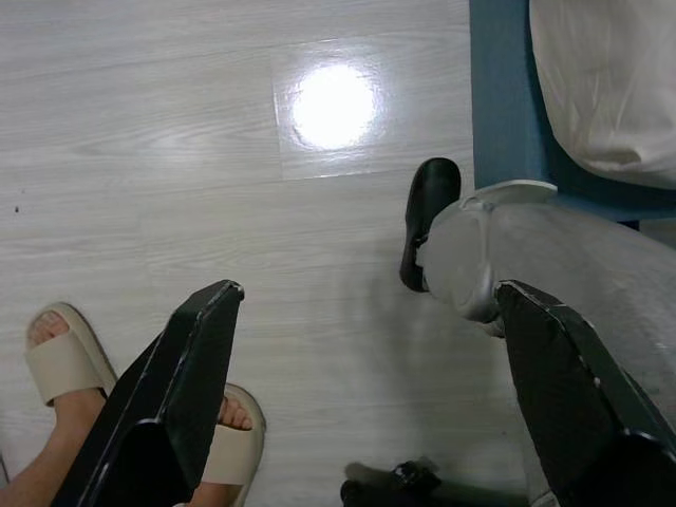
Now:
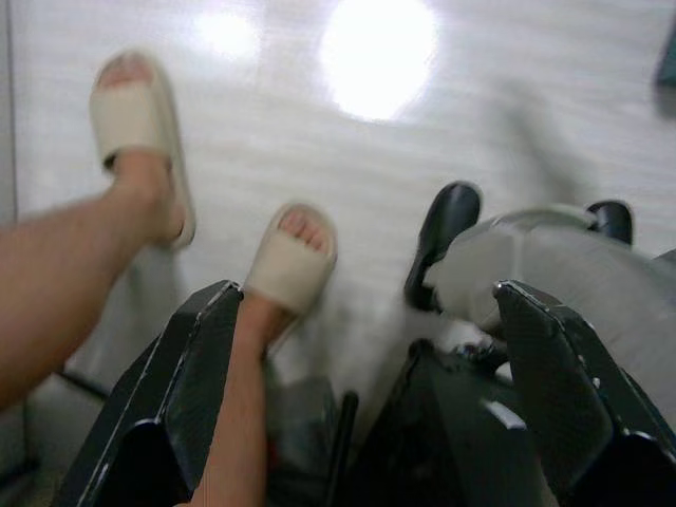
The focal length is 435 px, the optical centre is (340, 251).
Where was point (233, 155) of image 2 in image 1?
hidden
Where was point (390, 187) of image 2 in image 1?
[294, 356]
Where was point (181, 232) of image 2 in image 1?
hidden
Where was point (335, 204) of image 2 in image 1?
[252, 380]
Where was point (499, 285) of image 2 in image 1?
on the gripper
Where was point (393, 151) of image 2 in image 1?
[288, 326]
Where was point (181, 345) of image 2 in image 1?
on the gripper
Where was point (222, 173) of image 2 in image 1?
hidden
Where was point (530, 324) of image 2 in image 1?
on the gripper
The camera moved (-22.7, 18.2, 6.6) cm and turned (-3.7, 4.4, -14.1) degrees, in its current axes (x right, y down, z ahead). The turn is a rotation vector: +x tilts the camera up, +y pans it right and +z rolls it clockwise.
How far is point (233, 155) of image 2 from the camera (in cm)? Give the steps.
Match in image 1: hidden, so can't triangulate
Depth ≈ 61.5 cm
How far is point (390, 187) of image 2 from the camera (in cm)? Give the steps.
Match in image 1: (294, 356)
Lens distortion: small
With the camera's turn undone = (294, 356) rotated by (3.7, -4.4, 14.1) degrees = (240, 310)
Shift in x = 240 - 390 = -150 px
Pixels from centre = 240 - 340 = -100 px
Depth = (focal length · move right - pixels from centre · move ahead) / shift = (435 · (-22.7) - (-100) · 6.6) / (-150) = (-9874.5 - (-660)) / (-150) = -9214.5 / (-150) = 61.4 cm
